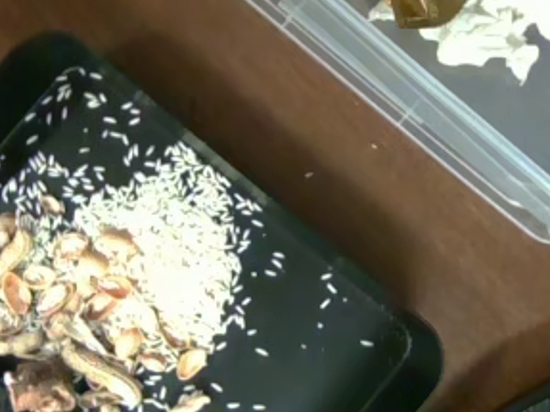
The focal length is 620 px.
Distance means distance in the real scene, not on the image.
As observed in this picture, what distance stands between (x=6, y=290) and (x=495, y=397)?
0.277 meters

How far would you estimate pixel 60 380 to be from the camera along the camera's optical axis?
33.8 cm

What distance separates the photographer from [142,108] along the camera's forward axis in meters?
0.351

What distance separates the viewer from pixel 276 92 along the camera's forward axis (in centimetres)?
35.1

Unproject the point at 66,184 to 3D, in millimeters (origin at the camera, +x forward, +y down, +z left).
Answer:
(353, -12, 114)

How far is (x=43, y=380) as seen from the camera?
33.4 cm

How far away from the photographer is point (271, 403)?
1.143ft

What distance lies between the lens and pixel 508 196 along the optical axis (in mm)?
343

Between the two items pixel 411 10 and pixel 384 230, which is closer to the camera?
pixel 411 10

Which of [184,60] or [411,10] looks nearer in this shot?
[411,10]

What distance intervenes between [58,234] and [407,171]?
196 mm

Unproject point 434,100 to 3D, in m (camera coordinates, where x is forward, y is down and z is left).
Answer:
(0.262, -0.045, -0.069)

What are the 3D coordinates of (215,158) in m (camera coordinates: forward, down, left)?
(0.336, -0.026, 0.031)

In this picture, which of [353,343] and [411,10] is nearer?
[411,10]

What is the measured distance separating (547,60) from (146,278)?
0.837 feet

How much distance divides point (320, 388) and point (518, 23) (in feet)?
0.741

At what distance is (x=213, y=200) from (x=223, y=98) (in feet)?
0.188

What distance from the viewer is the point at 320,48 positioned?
0.349m

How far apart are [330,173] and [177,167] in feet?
0.280

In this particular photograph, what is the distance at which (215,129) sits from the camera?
353 millimetres

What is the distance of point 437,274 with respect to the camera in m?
0.347
